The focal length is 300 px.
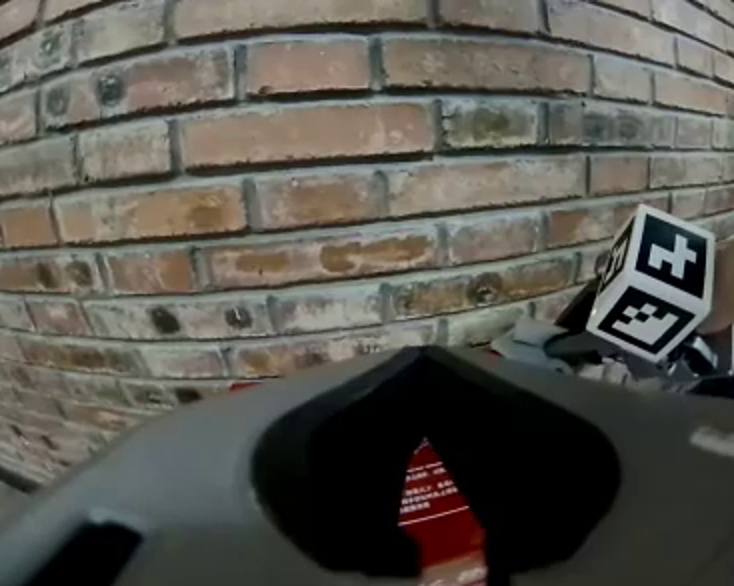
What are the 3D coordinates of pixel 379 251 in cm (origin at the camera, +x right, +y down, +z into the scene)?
(1.1, -4.1, 29.5)

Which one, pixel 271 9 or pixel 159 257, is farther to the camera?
pixel 159 257

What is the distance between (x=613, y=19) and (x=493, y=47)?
0.587 ft

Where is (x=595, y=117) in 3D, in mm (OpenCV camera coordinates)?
(253, -183, 236)

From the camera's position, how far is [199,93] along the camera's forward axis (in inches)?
8.34

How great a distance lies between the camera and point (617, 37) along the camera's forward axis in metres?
0.19

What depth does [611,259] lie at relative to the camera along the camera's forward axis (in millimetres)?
193

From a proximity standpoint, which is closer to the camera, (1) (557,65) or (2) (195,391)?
(1) (557,65)

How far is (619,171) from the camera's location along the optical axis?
0.885 feet

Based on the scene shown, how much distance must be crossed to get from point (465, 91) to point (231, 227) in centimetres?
25.5

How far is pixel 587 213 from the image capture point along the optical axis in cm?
29.3

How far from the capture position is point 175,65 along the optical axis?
19.7 cm

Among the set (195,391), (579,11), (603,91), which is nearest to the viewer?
(579,11)

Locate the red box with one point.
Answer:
[435,505]

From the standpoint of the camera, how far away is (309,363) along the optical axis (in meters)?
0.36

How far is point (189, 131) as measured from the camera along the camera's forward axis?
0.746ft

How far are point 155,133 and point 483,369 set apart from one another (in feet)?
1.02

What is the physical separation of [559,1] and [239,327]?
0.49 metres
